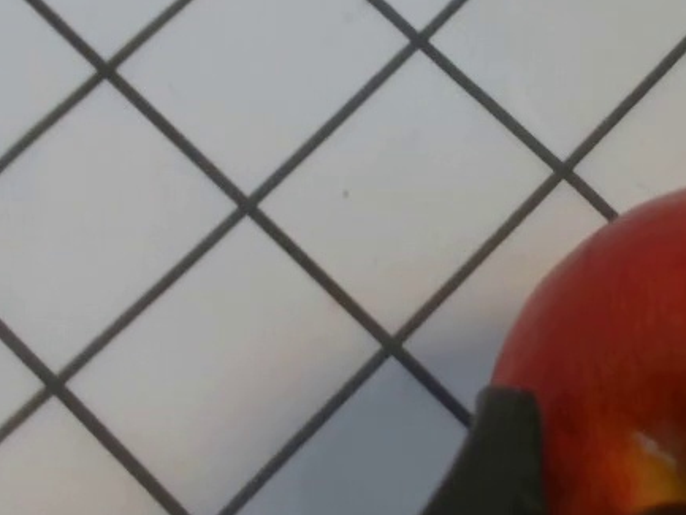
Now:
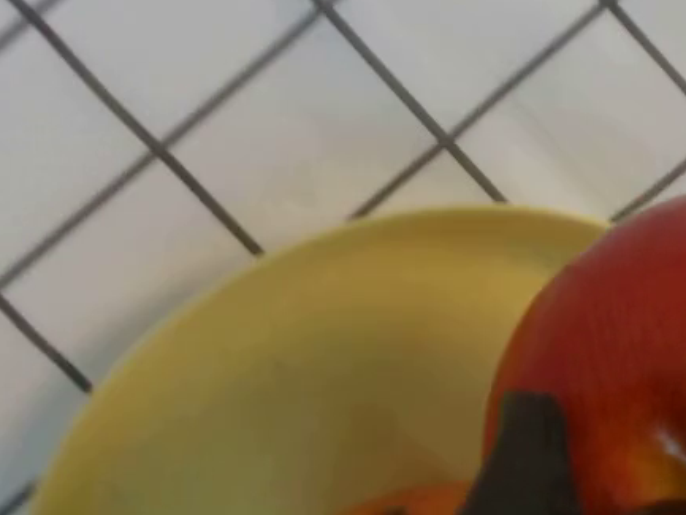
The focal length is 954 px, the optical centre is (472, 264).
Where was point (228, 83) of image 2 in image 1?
out of view
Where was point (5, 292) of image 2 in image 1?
out of view
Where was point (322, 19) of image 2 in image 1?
out of view
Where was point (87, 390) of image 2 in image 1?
out of view
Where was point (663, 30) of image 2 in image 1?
out of view
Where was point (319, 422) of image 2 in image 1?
out of view
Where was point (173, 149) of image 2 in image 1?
out of view
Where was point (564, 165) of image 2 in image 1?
out of view
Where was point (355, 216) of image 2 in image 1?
out of view
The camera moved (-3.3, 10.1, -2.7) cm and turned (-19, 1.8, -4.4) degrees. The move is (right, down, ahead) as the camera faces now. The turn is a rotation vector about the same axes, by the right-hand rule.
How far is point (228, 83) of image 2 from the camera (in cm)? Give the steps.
Same point in image 1: out of view, so can't triangulate
Depth ≈ 20.5 cm
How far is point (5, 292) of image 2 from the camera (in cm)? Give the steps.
Same point in image 1: out of view, so can't triangulate
Depth ≈ 20.9 cm
